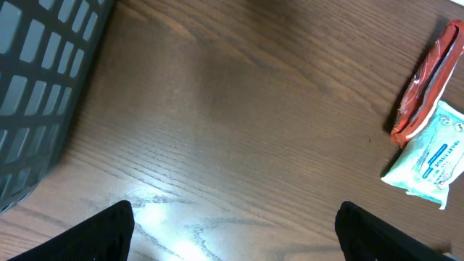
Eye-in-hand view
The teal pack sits 0.309m from the gripper's fingertips.
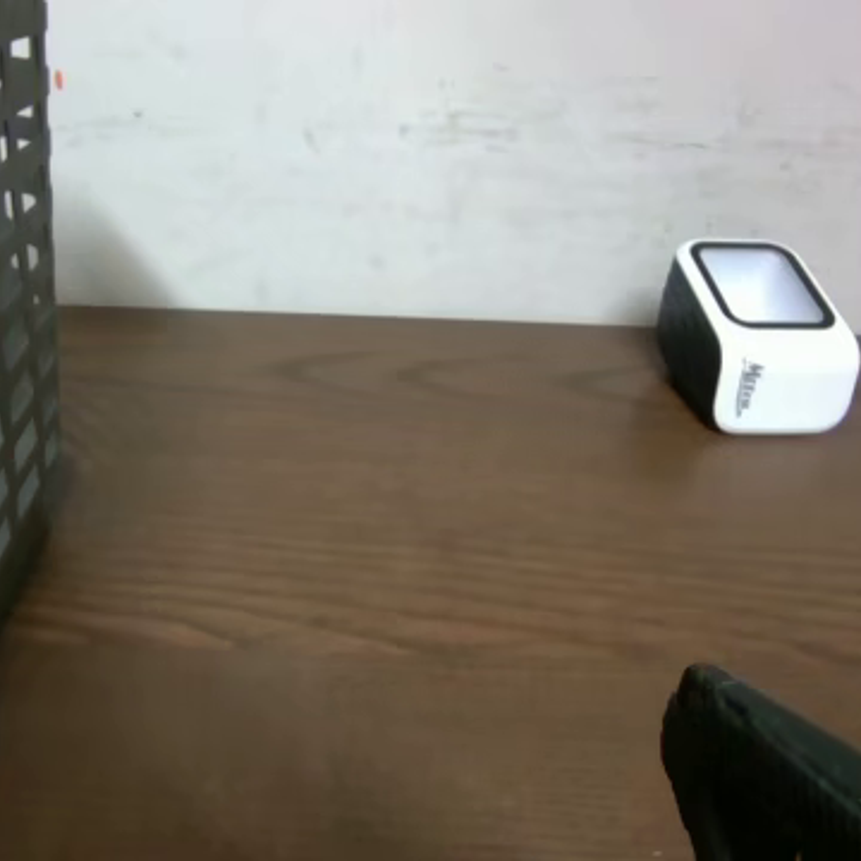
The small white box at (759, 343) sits 0.442m from the gripper's fingertips.
